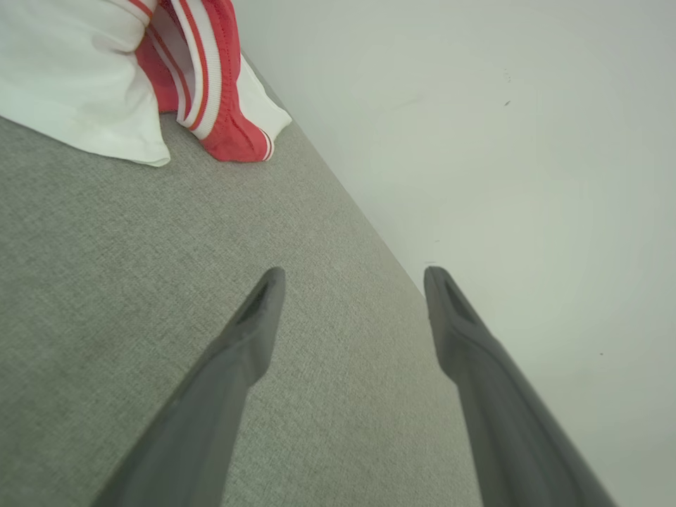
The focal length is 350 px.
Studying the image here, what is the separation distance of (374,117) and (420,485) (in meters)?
0.53

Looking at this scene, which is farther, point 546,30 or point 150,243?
point 546,30

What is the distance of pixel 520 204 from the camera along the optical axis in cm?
60.8

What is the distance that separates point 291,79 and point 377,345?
472 millimetres

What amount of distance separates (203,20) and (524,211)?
23.14 inches

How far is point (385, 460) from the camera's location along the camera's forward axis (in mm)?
248

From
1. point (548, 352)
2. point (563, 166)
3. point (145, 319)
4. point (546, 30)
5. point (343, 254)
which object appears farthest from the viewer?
point (548, 352)

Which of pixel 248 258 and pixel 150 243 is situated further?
pixel 248 258

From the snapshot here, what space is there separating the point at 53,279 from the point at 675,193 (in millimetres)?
826

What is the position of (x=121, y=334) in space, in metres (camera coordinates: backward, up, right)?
(-0.154, -0.036, -0.097)

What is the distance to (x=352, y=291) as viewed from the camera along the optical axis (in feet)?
1.06

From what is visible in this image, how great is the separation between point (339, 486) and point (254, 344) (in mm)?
175

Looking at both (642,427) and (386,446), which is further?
(642,427)

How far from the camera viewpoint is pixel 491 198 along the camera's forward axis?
611mm

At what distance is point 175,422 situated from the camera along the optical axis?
0.06 m

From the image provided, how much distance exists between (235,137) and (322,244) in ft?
0.39

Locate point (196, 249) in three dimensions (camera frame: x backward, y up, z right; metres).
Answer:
(-0.204, 0.002, -0.083)

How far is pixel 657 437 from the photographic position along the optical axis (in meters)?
0.79

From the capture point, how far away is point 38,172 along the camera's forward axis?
15.6 centimetres

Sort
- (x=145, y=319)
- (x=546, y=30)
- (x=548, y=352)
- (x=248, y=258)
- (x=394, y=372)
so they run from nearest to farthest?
(x=145, y=319), (x=248, y=258), (x=394, y=372), (x=546, y=30), (x=548, y=352)

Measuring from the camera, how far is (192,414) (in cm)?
6.3

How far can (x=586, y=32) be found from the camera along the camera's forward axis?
48.9 cm

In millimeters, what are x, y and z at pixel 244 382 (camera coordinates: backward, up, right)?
(-80, -30, -22)
